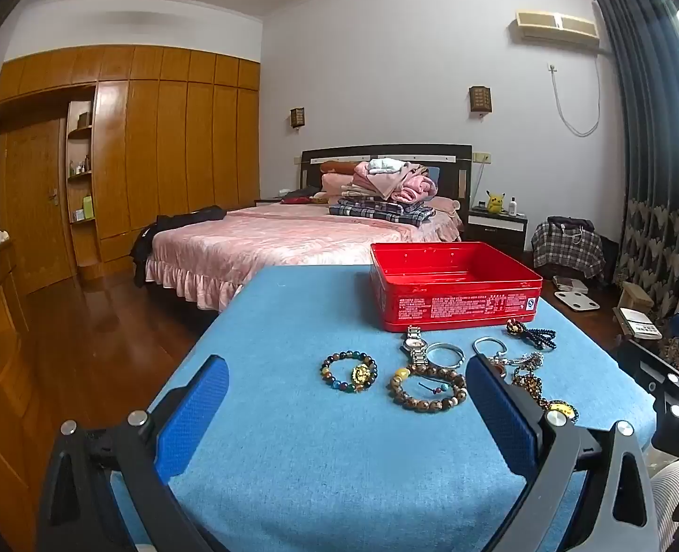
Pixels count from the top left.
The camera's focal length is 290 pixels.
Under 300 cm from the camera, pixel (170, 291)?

Yes

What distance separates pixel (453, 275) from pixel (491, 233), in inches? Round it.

I get 67 in.

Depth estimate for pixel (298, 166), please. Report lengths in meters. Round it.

I'd say 3.32 m.

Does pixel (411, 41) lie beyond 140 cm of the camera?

Yes

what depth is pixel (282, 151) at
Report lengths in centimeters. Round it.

It's roughly 341 cm from the lens.

